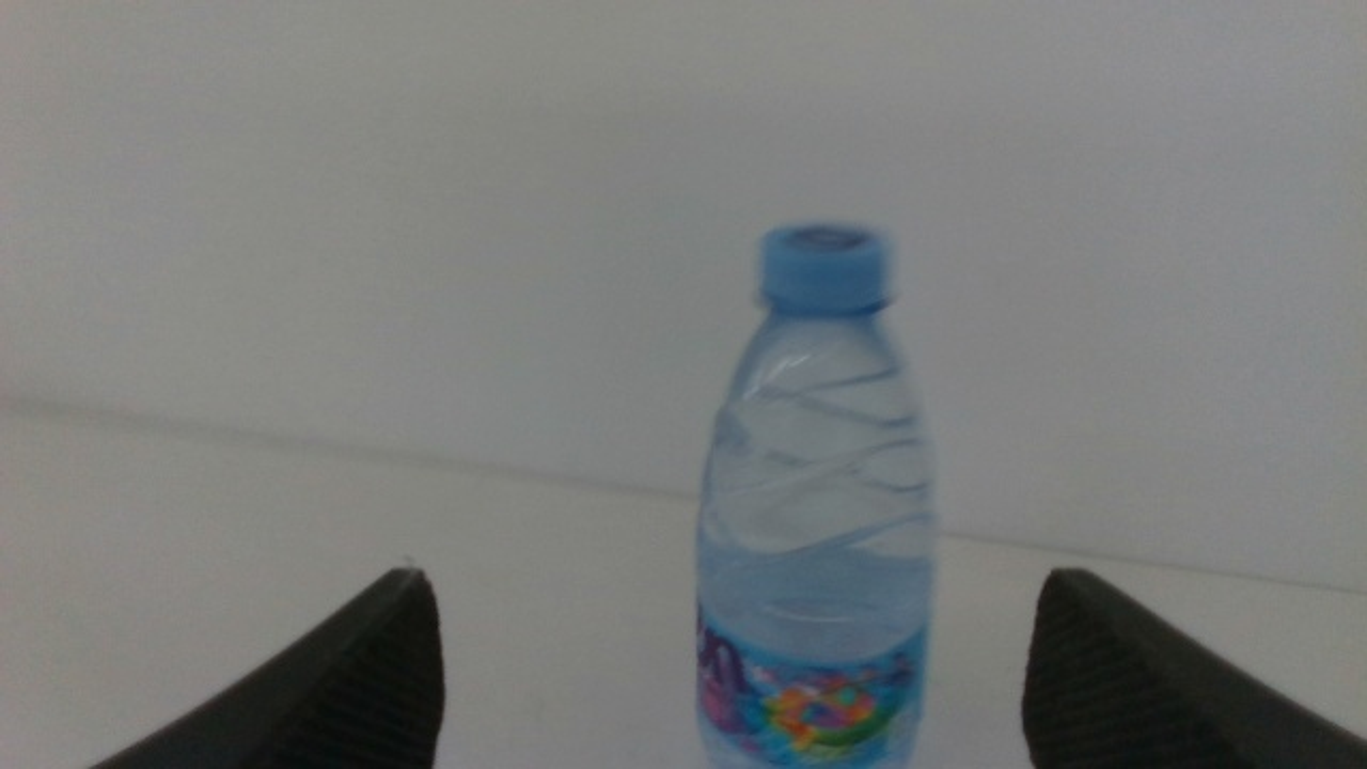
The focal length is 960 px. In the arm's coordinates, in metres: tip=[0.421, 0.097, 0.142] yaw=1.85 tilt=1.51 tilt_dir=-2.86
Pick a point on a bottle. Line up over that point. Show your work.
Bottle: pixel (819, 513)
Going straight down, the gripper lands: below the picture
Gap right in the picture ≈ 0.025 m
Gap up in the picture ≈ 0.098 m
Picture right, in the arm's axes = (cos(yaw), sin(yaw)) = (cos(1.85), sin(1.85)) = (-0.276, 0.961)
Picture up, in the arm's axes = (-sin(yaw), cos(yaw)) = (-0.961, -0.276)
Move = gap right × picture right + gap up × picture up = 0.025 × (-0.276, 0.961) + 0.098 × (-0.961, -0.276) = (-0.101, -0.003) m
New position = tip + move = (0.421, 0.097) + (-0.101, -0.003) = (0.320, 0.094) m
Distance to move = √((-0.101)² + (-0.003)²) = 0.101 m
Lined up to begin with (within 0.02 m)? 0.101 ≥ 0.02, so no
